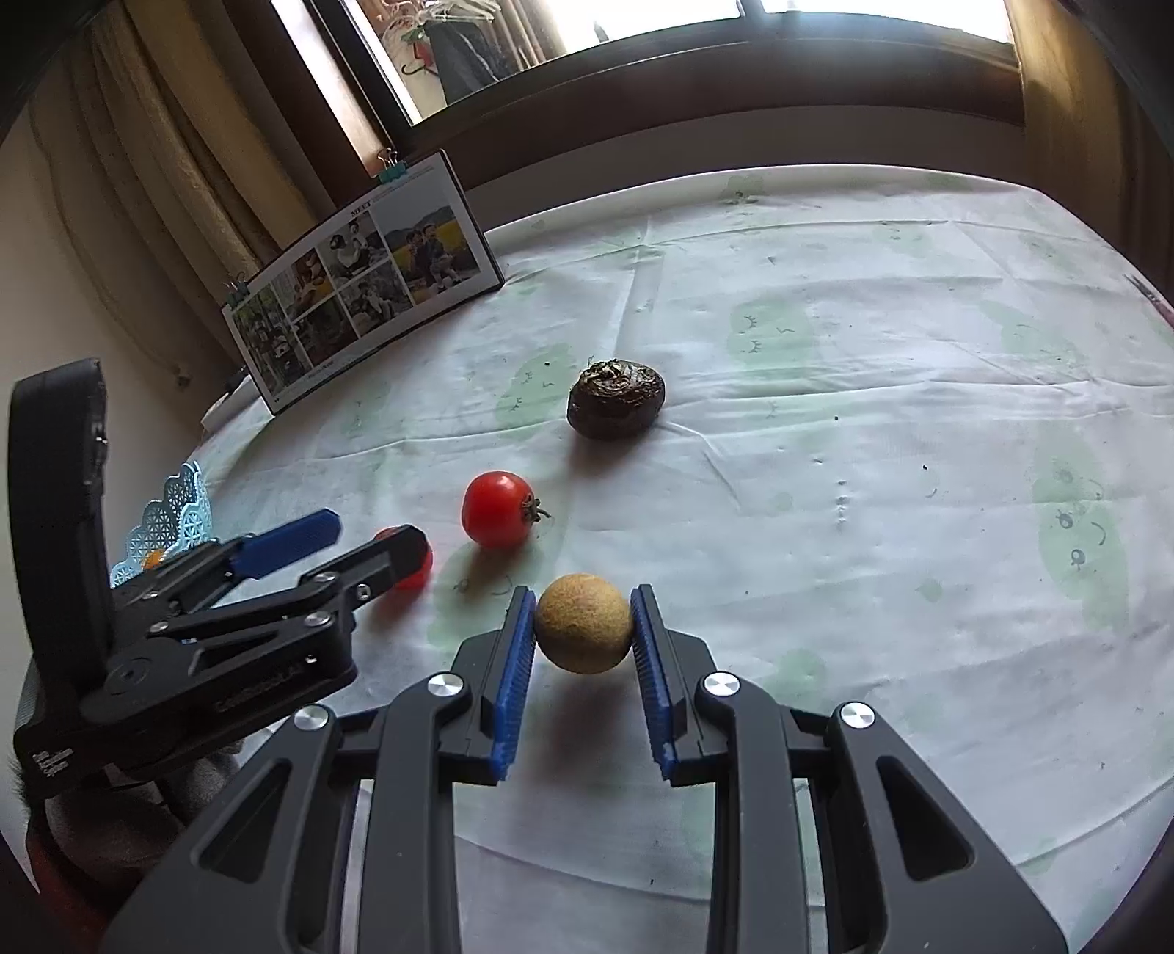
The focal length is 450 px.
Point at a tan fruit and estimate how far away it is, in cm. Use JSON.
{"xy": [584, 622], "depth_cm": 10.7}
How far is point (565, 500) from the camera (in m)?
0.176
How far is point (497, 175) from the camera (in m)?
0.619
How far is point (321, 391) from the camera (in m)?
0.386
